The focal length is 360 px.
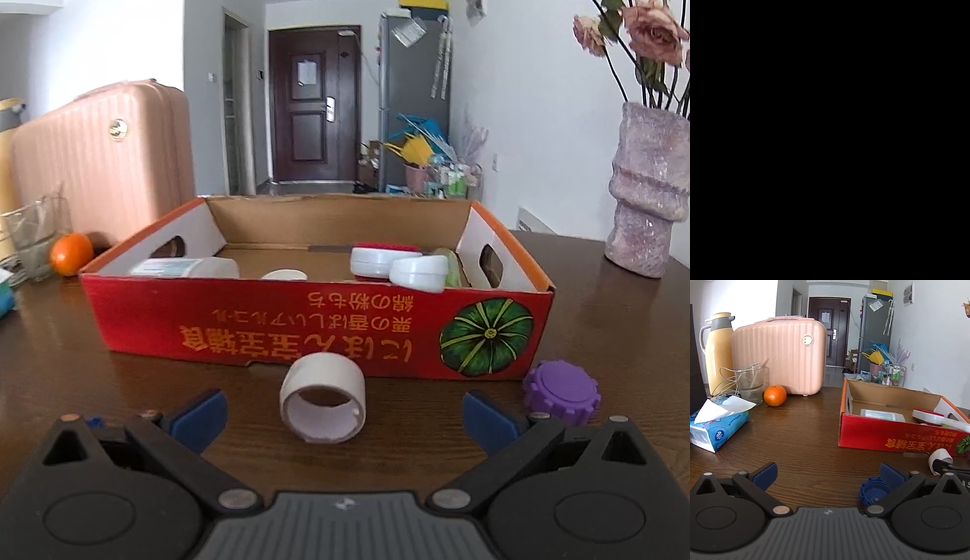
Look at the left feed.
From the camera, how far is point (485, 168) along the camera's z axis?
182.6 cm

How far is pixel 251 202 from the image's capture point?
0.42 m

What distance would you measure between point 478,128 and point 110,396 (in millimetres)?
2163

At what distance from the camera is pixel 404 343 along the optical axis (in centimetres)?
21.5

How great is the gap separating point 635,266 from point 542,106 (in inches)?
39.00

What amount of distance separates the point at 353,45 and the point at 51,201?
4.50 m

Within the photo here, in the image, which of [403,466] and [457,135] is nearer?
[403,466]

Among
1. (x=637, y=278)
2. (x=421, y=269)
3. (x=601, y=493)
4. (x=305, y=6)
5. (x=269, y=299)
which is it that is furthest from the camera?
(x=305, y=6)

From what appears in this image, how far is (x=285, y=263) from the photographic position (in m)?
0.40

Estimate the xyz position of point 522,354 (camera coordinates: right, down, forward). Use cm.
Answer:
(11.4, 4.6, 21.1)

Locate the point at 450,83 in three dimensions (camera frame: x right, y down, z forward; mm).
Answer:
(827, -1576, 2522)

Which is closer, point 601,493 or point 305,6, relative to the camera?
point 601,493

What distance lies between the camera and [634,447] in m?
0.06

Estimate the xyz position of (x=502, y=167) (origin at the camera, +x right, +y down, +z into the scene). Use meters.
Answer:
(0.746, -0.545, 1.557)

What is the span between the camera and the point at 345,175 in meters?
4.63

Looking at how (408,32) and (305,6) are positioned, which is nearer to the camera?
(408,32)

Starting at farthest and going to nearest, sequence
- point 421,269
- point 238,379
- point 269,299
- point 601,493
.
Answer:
point 238,379 → point 269,299 → point 421,269 → point 601,493

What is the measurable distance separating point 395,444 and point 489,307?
0.09 meters

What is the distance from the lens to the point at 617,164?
0.40 meters

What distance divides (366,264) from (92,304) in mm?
210

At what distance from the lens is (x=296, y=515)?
0.162 feet

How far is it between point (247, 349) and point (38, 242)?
416mm

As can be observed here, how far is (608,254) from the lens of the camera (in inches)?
17.39
